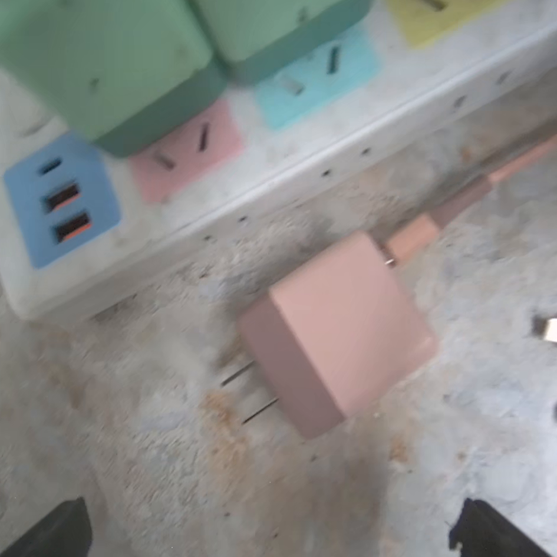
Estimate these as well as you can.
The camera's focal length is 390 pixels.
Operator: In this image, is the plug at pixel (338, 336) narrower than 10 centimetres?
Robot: Yes.
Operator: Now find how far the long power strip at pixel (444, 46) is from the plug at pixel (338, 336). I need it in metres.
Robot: Best guess: 0.078 metres.
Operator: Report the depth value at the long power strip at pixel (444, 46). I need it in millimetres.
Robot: 105 millimetres, roughly.
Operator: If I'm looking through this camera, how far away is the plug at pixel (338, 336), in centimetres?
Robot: 11.1 centimetres.
